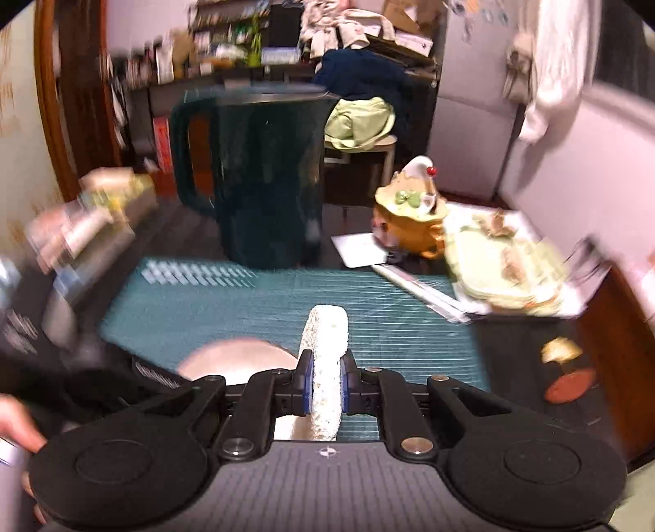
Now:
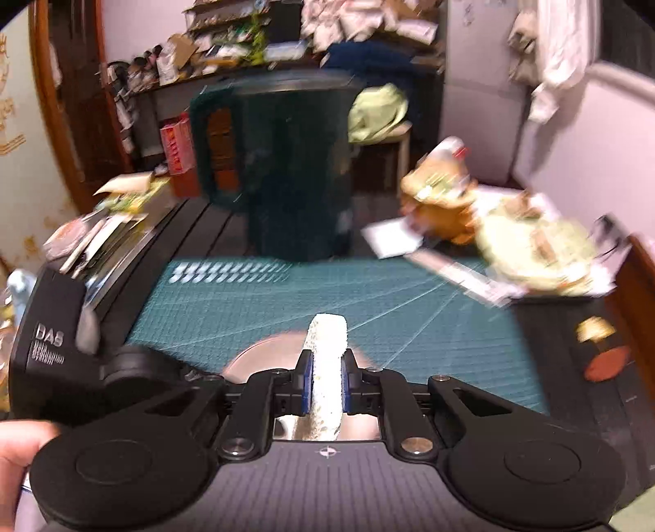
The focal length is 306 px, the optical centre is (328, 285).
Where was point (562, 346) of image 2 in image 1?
[523, 365]
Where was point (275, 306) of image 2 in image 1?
[240, 309]
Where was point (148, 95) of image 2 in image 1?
[144, 92]
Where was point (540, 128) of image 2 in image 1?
[530, 147]
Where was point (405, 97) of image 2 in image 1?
[392, 110]
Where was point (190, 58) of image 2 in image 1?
[189, 56]
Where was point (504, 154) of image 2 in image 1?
[491, 170]
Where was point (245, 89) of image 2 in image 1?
[224, 99]
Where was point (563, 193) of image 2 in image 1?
[547, 213]
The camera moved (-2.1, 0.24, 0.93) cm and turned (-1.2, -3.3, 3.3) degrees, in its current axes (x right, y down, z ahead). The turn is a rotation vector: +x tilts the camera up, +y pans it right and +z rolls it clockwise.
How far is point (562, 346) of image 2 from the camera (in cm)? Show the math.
In image 1: (523, 365)
Lens distortion: too large to triangulate
Depth ≈ 26.7 cm
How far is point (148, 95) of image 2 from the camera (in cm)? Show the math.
In image 1: (144, 92)
Lens distortion: too large to triangulate
Depth ≈ 163.5 cm
